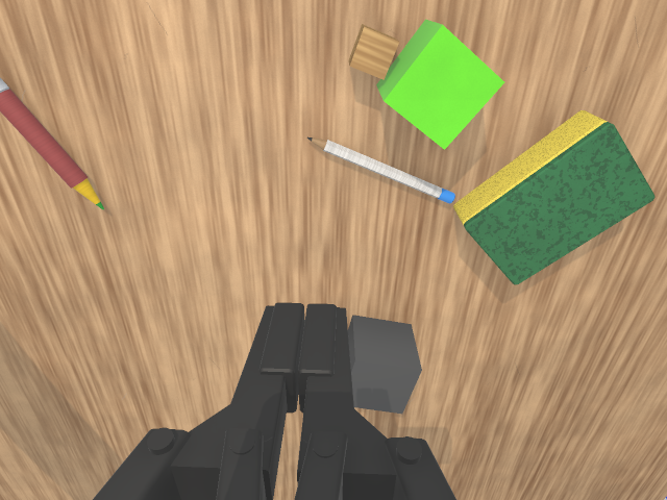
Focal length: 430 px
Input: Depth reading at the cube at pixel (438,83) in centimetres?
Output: 23.8
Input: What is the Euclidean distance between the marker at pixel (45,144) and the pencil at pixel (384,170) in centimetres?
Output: 23.4
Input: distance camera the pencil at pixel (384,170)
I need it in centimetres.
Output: 30.6
